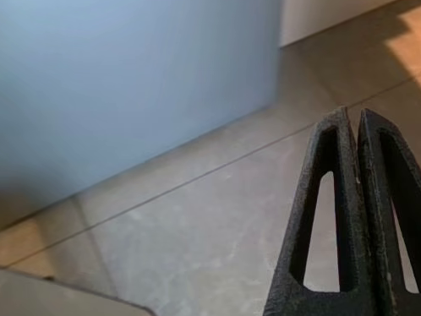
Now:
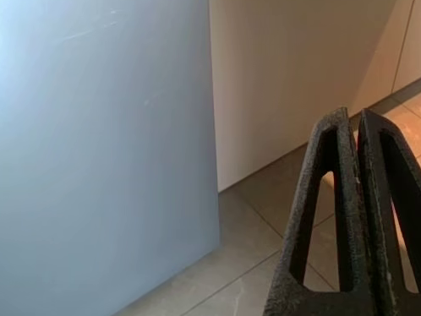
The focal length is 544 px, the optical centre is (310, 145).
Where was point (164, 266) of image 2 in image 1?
[218, 113]
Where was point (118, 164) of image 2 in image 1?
[182, 6]
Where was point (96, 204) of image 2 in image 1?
[157, 44]
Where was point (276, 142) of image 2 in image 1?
[346, 3]
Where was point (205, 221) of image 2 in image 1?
[263, 76]
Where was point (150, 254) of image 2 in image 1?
[206, 100]
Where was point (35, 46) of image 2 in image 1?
out of view
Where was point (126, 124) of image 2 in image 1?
out of view
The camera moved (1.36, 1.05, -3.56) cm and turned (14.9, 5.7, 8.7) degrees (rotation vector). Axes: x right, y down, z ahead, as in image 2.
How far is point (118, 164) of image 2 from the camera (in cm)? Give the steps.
In image 1: (182, 6)
Lens distortion: small
With the camera's turn undone = (182, 6) rotated by (-14.9, -5.7, -8.7) degrees = (118, 173)
Shift in y = 173 - 164 = 9 px, too small to triangulate
Depth by eye ≈ 84.9 cm
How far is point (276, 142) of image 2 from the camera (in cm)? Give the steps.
In image 1: (346, 3)
Lens distortion: small
With the camera's turn undone = (346, 3) rotated by (-14.9, -5.7, -8.7) degrees = (281, 148)
Shift in y = 148 - 142 = 6 px, too small to triangulate
Depth by eye ≈ 125.6 cm
